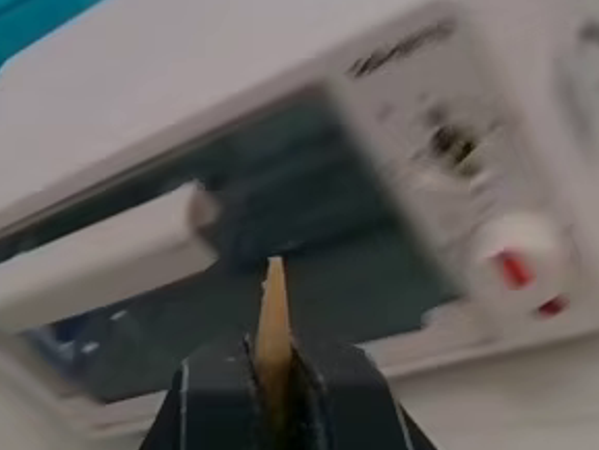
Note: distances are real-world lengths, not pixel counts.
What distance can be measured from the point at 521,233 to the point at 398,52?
84 mm

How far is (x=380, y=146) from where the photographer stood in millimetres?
302

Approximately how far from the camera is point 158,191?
0.34 metres

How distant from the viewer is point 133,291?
0.35 metres

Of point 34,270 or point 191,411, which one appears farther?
point 34,270

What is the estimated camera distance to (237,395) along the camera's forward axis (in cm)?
7.7

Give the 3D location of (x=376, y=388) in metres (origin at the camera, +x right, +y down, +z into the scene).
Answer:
(0.007, 0.016, 0.079)

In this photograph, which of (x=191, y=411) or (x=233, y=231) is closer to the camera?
(x=191, y=411)

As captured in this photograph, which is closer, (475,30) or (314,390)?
(314,390)

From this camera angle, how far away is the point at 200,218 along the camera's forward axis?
326 mm

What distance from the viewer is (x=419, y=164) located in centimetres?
30.4

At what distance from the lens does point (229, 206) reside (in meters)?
0.34

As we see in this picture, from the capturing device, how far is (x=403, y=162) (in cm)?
30.5

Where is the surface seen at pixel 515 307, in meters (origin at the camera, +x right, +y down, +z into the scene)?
(0.088, 0.034, 0.346)

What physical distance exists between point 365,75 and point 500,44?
43 mm

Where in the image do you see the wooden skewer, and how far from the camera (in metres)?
(274, 312), 0.092 metres

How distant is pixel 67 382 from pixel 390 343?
19.8 centimetres

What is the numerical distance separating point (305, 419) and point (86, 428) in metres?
0.45
